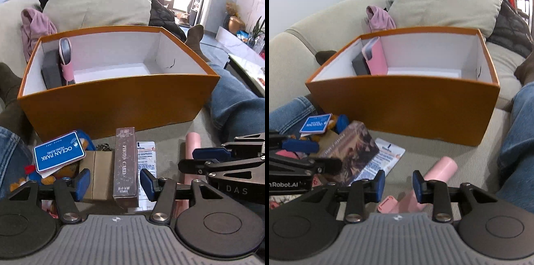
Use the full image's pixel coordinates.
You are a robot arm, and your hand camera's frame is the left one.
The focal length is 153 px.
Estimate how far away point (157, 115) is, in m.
0.244
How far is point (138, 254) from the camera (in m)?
0.040
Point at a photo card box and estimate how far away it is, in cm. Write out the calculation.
Pixel: (125, 162)
Opposite edges: (114, 167), (138, 167)
Size in the image = 138 - 114 = 24 px
Real size ~ 2.5 cm
Depth = focal length * real size / size in the image = 153 * 2.5 / 24 = 15.9 cm
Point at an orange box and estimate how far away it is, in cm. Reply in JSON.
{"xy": [119, 105], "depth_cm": 20.3}
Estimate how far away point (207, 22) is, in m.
1.761
